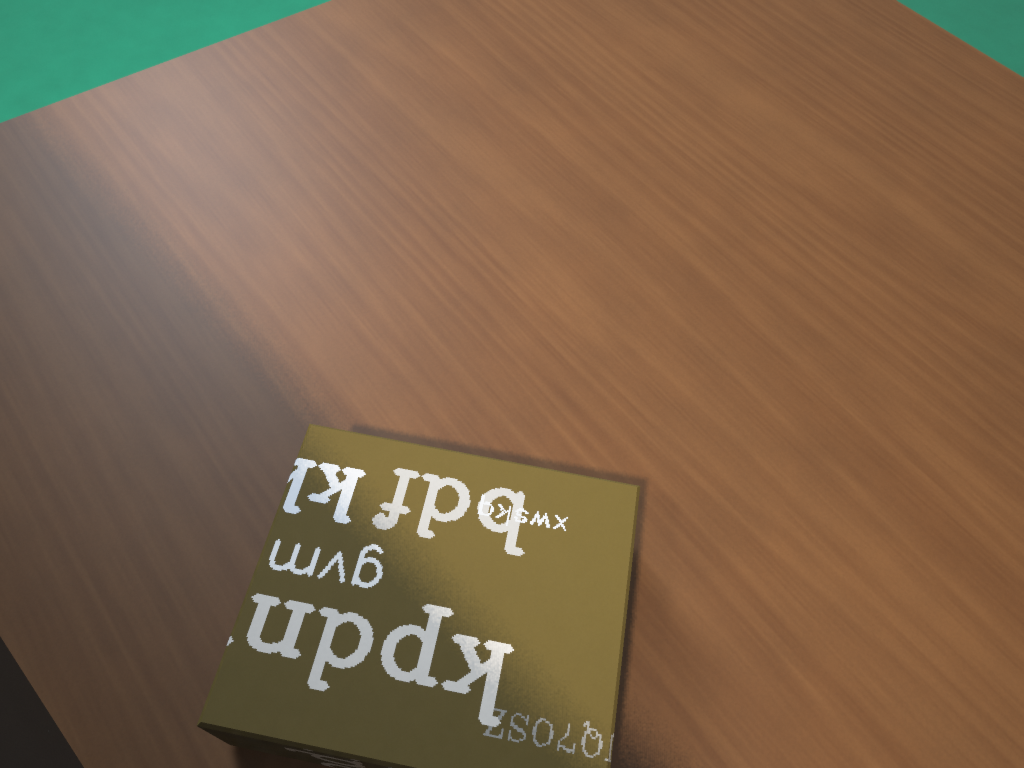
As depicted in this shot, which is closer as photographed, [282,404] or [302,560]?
[302,560]

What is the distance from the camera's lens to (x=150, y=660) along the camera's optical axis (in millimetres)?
187

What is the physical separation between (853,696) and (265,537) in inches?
5.99

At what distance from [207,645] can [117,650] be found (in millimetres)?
21

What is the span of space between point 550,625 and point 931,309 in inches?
6.85

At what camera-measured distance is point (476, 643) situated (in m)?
0.166

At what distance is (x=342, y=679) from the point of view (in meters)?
0.161

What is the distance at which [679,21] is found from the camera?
0.336m

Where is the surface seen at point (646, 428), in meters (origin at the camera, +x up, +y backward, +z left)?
(-0.013, -0.228, -0.039)

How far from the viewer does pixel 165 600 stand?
0.195 metres

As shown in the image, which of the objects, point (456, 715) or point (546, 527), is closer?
point (456, 715)

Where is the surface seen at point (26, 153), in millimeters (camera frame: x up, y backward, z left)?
(81, -275, 170)

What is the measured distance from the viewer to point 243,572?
0.200 meters

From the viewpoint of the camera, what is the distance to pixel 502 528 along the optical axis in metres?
0.180

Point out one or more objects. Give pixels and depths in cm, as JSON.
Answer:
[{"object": "box", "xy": [431, 613], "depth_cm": 16.9}]

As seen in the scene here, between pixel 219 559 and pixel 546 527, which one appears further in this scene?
pixel 219 559

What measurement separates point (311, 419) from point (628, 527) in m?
0.097

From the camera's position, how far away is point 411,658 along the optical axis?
0.537 ft
